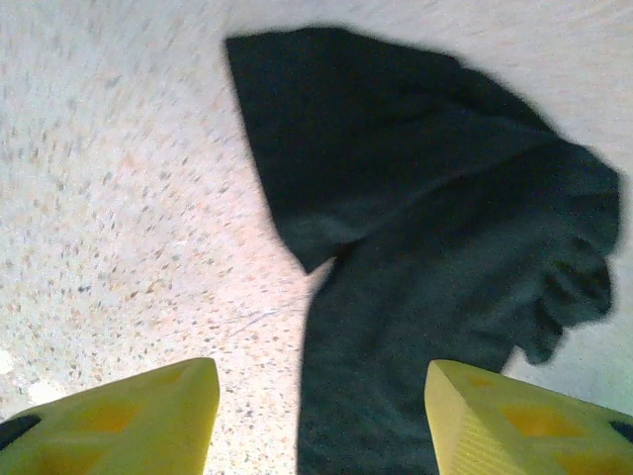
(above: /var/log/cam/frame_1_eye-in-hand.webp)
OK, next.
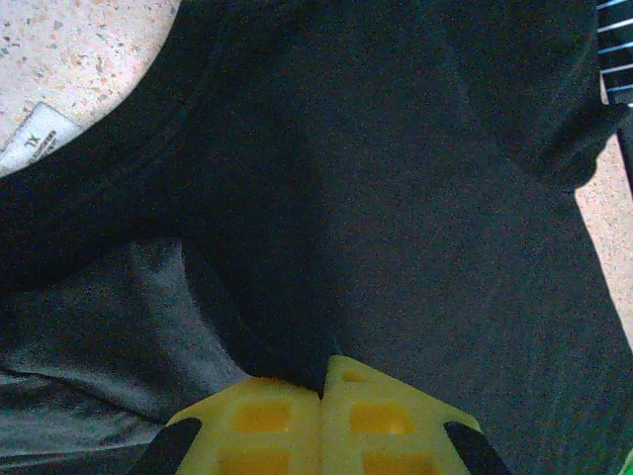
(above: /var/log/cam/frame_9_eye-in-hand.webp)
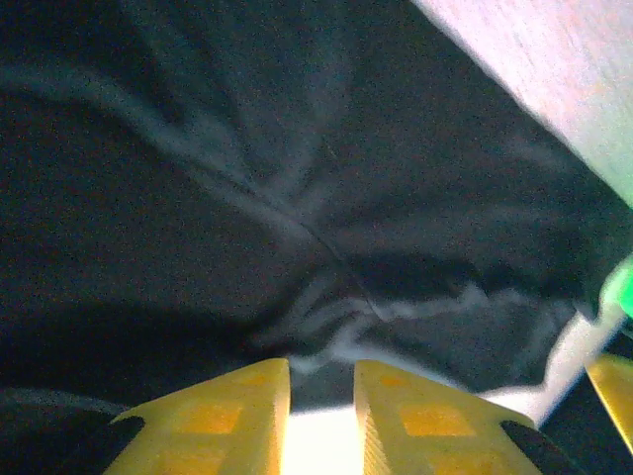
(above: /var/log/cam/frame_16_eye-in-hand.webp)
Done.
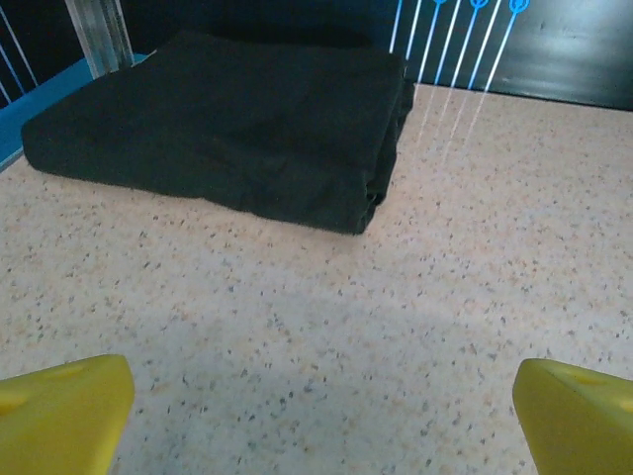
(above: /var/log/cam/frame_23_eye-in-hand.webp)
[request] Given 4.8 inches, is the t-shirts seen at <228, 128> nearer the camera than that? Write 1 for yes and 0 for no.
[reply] 0
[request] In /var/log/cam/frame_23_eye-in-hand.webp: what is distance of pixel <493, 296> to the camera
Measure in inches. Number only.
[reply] 8.6
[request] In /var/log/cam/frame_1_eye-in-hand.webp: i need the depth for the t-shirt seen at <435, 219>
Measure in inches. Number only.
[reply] 9.4
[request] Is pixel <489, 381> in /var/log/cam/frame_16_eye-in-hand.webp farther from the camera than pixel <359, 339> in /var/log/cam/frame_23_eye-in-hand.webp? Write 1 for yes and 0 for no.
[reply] 1
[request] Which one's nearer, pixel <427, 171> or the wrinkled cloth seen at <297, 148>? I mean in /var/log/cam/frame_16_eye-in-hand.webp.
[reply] wrinkled cloth seen at <297, 148>
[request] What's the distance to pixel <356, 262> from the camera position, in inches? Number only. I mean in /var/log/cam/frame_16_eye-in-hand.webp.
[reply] 8.3
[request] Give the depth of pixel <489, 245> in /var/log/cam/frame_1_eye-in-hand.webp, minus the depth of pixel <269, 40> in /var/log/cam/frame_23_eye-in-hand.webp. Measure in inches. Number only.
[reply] -7.4
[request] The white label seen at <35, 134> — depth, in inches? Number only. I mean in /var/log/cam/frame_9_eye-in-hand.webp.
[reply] 6.1
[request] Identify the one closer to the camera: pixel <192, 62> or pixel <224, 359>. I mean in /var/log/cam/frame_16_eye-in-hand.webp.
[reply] pixel <192, 62>
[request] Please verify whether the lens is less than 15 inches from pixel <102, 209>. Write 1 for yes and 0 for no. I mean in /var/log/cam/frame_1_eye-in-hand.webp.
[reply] 1
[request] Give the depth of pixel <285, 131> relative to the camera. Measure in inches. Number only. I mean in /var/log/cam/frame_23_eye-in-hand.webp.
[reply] 9.9
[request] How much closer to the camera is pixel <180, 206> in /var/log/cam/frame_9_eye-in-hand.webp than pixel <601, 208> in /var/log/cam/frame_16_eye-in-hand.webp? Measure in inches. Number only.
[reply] 6.3
